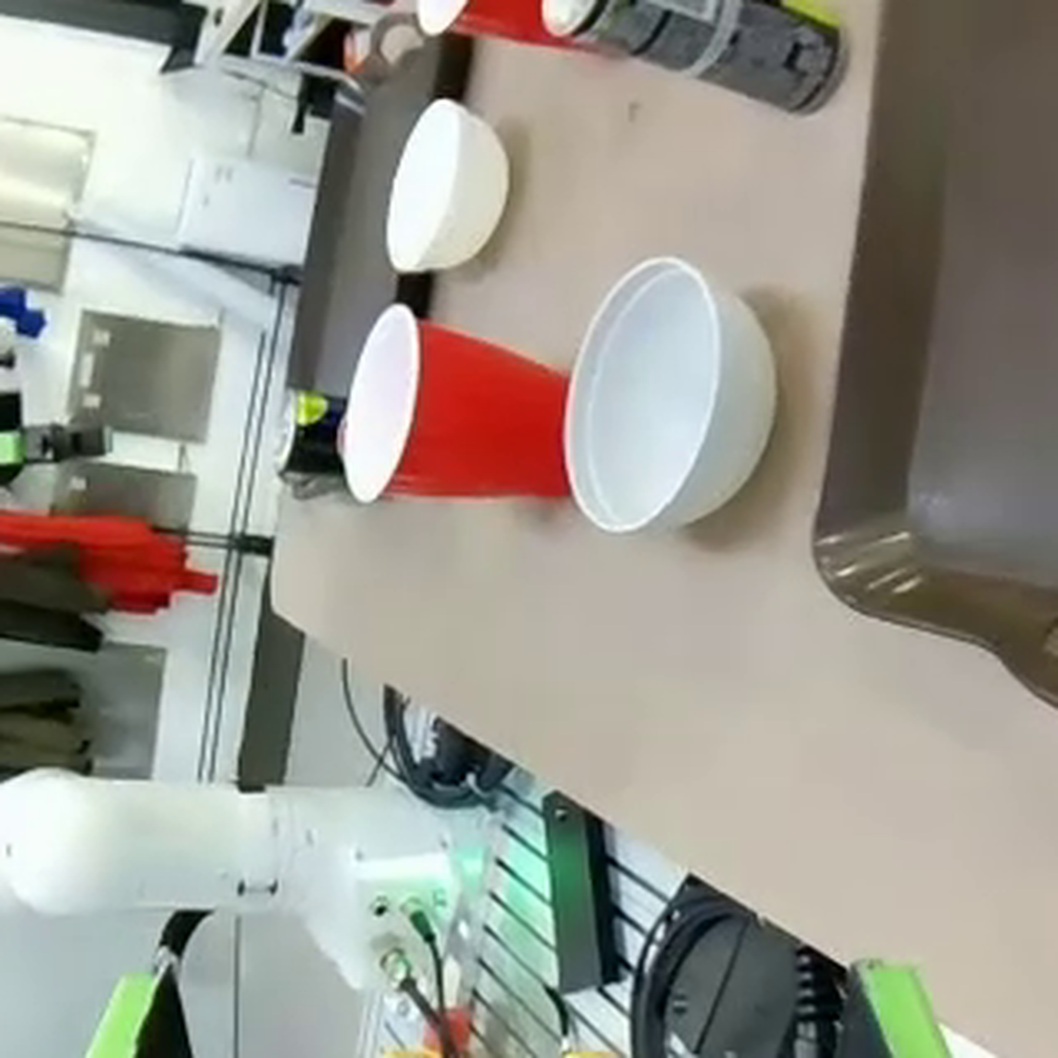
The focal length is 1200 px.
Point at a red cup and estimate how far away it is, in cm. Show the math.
Pixel: (457, 414)
Edges: (454, 332), (454, 494)
Size in pixels = 494 - 332 = 162 px
True size: about 7.8 cm
Distance from the camera = focal length * true size / size in pixels = 1200 * 7.8 / 162 = 57.8 cm
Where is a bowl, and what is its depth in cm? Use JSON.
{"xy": [633, 414], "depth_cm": 52.5}
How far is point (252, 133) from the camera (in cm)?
413.1
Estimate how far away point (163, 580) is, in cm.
418.7
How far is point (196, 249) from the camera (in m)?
4.099
